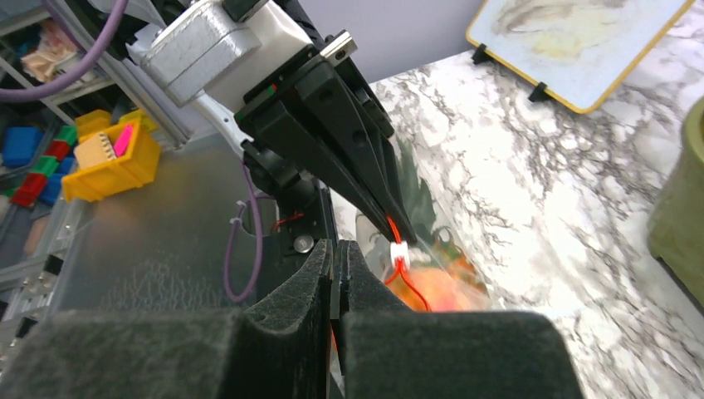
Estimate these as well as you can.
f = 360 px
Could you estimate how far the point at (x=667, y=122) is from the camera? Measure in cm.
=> 49.3
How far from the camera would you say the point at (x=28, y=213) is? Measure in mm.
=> 1927
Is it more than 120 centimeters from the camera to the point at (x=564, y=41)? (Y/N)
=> N
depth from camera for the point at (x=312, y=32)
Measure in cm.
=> 24.3
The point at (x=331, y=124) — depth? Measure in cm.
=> 19.6
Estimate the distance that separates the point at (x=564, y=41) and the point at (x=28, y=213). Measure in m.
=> 2.522
